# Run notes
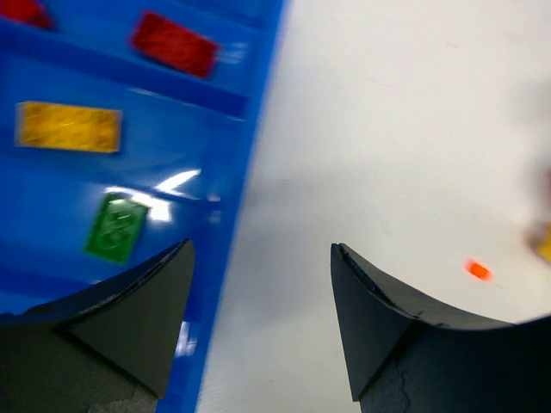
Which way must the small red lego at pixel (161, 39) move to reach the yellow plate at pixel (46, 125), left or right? Left
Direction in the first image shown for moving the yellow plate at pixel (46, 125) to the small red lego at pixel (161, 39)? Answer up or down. Up
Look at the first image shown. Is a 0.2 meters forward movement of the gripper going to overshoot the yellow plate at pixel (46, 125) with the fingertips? Yes
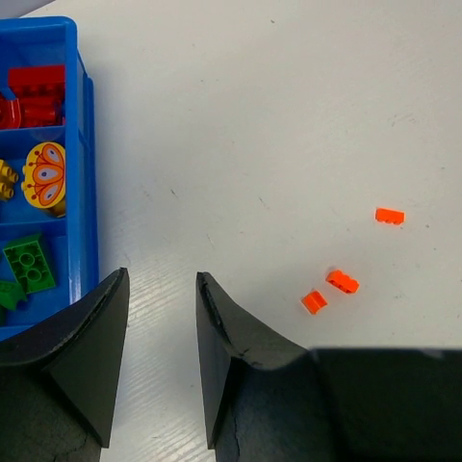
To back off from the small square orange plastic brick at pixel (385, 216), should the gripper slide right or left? Left
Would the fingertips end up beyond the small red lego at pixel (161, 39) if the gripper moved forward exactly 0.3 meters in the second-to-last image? Yes
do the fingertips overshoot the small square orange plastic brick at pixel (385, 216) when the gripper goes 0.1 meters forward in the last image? No
